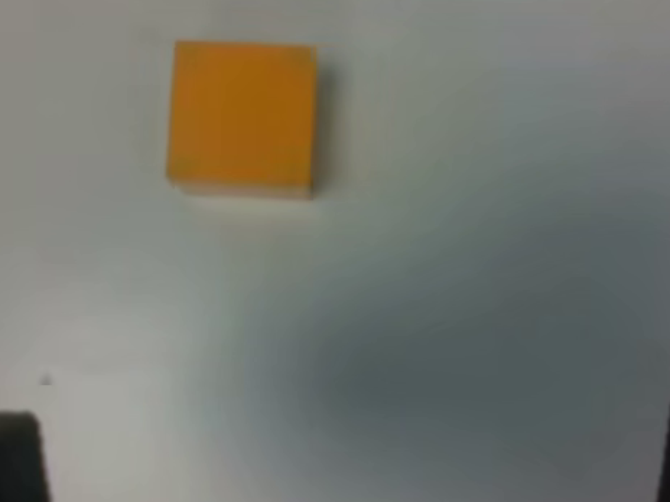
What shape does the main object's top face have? Roughly square
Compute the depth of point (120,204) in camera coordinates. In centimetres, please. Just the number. 28.5
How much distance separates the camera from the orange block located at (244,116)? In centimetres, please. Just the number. 25.2
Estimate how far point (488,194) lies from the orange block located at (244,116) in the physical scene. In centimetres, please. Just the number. 8.9
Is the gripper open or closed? The gripper looks open.
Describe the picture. A blurry close view shows an orange block on a pale grey surface, with a broad soft shadow and dark gripper parts at the edges.
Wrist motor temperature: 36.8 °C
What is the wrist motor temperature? The wrist motor temperature is 36.8 °C.
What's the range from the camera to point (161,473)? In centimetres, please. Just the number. 27.6
